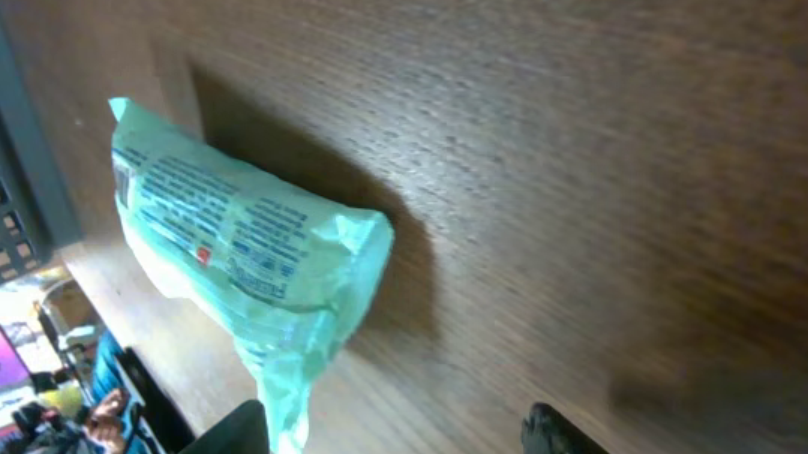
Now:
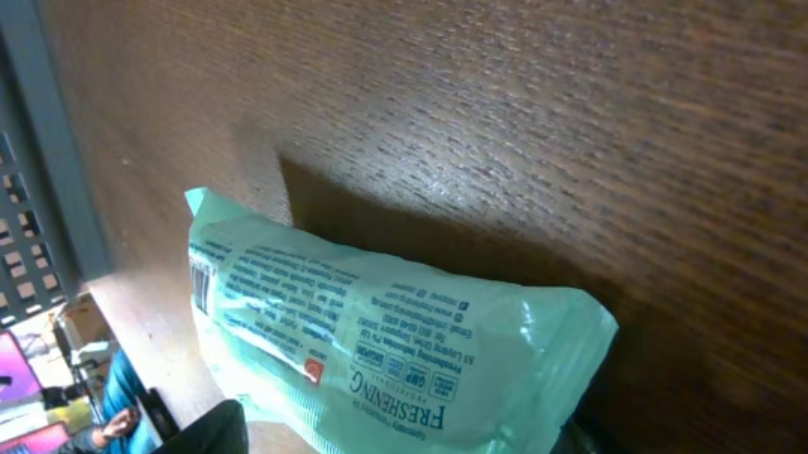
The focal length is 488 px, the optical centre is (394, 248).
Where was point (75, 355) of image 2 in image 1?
[62, 341]
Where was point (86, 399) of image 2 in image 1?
[75, 382]
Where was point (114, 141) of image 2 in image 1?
[68, 106]
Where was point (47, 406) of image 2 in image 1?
[37, 391]
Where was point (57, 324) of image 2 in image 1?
[42, 311]
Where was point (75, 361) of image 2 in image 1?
[62, 346]
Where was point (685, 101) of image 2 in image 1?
[358, 10]
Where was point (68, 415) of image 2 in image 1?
[59, 400]
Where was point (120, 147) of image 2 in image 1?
[73, 111]
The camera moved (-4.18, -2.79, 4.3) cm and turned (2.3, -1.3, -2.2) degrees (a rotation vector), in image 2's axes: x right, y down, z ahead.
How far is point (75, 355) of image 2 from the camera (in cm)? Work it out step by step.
Same point in image 1: (62, 341)
Lens distortion: small
Without the rotation = (62, 341) rotated by (-2.3, 1.3, 2.2) degrees = (72, 347)
Shift in y = 347 - 355 = -8 px, too small to triangulate
Depth ≈ 199.2 cm
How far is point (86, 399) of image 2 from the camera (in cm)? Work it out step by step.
Same point in image 1: (75, 382)
Lens distortion: small
Without the rotation = (75, 382) rotated by (-2.3, 1.3, 2.2) degrees = (82, 389)
Shift in y = 389 - 399 = -10 px
Pixels from centre = 389 - 248 = 141 px
Depth = (focal length · move down - pixels from centre · move ahead) / shift = (488 · (-2.79) - 141 · 4.3) / (-10) = (-1361.52 - 606.3) / (-10) = -1967.82 / (-10) = 196.8 cm
